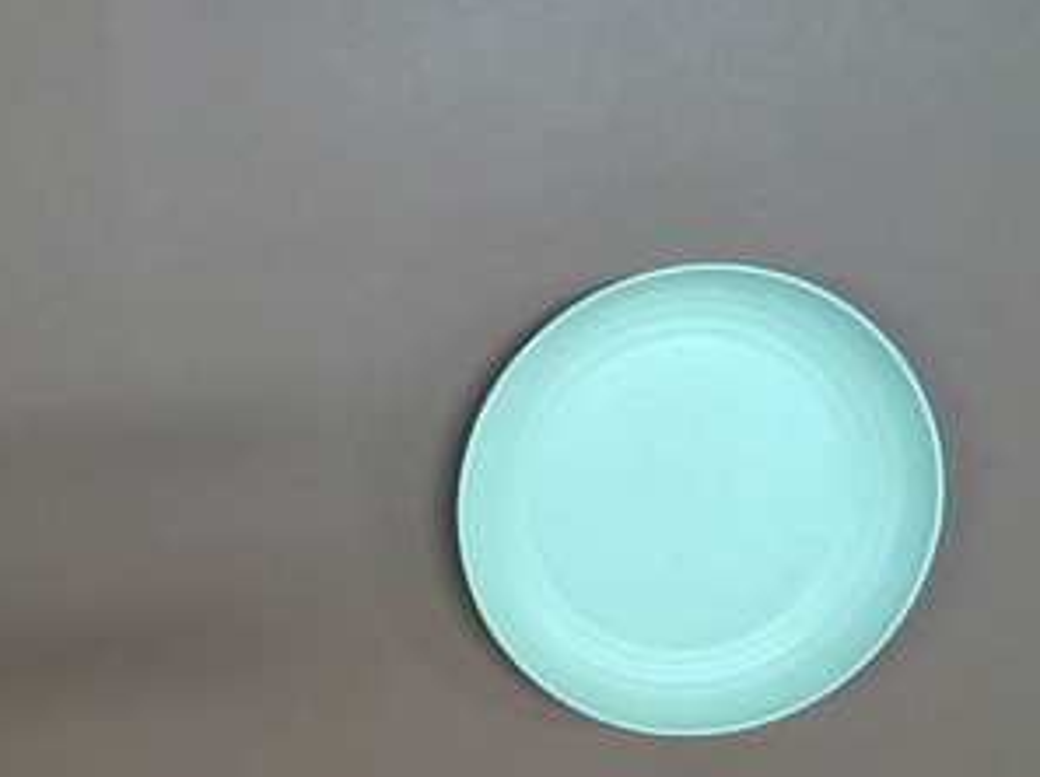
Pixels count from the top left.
Query: Tell me how wide the plate at pixel [705, 460] is. Answer in cm.
Result: around 22.5 cm
Query: Quick one: depth of the plate at pixel [705, 460] (cm)?
Result: around 64.2 cm
